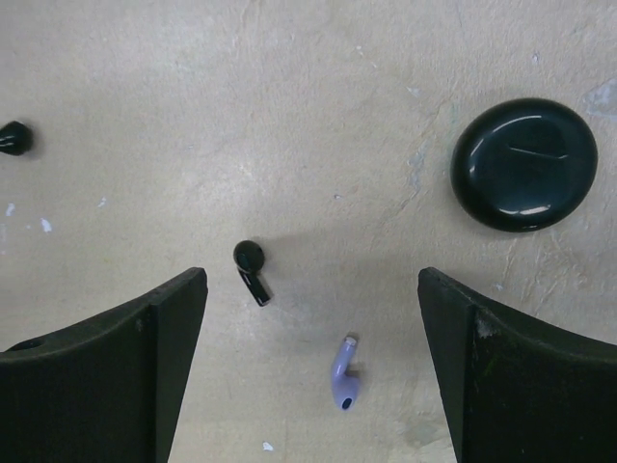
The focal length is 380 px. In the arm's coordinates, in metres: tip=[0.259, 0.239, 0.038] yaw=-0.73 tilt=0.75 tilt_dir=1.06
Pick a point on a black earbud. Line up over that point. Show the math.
Black earbud: at (249, 258)
Going straight down, the gripper lands at: (323, 262)
Gap right in the picture ≈ -0.029 m
Gap up in the picture ≈ 0.004 m
Picture right, in the arm's axes = (cos(yaw), sin(yaw)) = (cos(-0.73), sin(-0.73)) = (0.745, -0.667)
Picture up, in the arm's axes = (-sin(yaw), cos(yaw)) = (0.667, 0.745)
Move = gap right · picture right + gap up · picture up = -0.029 · (0.745, -0.667) + 0.004 · (0.667, 0.745) = (-0.019, 0.022) m
Goal = tip + move = (0.259, 0.239) + (-0.019, 0.022) = (0.240, 0.261) m
Length of the move = √((-0.019)² + 0.022²) = 0.029 m
Lined up before moving (within 0.02 m)? 0.029 ≥ 0.02, so no
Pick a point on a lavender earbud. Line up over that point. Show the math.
Lavender earbud: at (345, 386)
Going straight down, the gripper lands at: (323, 262)
Gap right in the picture ≈ 0.011 m
Gap up in the picture ≈ -0.061 m
Picture right, in the arm's axes = (cos(yaw), sin(yaw)) = (cos(-0.73), sin(-0.73)) = (0.745, -0.667)
Picture up, in the arm's axes = (-sin(yaw), cos(yaw)) = (0.667, 0.745)
Move = gap right · picture right + gap up · picture up = 0.011 · (0.745, -0.667) + (-0.061) · (0.667, 0.745) = (-0.032, -0.053) m
Goal = tip + move = (0.259, 0.239) + (-0.032, -0.053) = (0.227, 0.186) m
Length of the move = √((-0.032)² + (-0.053)²) = 0.062 m
Lined up before moving (within 0.02 m)? 0.062 ≥ 0.02, so no
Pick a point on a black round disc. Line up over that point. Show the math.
Black round disc: at (525, 158)
Going straight down, the gripper lands at: (323, 262)
Gap right in the picture ≈ 0.076 m
Gap up in the picture ≈ 0.045 m
Picture right, in the arm's axes = (cos(yaw), sin(yaw)) = (cos(-0.73), sin(-0.73)) = (0.745, -0.667)
Picture up, in the arm's axes = (-sin(yaw), cos(yaw)) = (0.667, 0.745)
Move = gap right · picture right + gap up · picture up = 0.076 · (0.745, -0.667) + 0.045 · (0.667, 0.745) = (0.087, -0.017) m
Goal = tip + move = (0.259, 0.239) + (0.087, -0.017) = (0.346, 0.222) m
Length of the move = √(0.087² + (-0.017)²) = 0.089 m
Lined up before moving (within 0.02 m)? 0.089 ≥ 0.02, so no
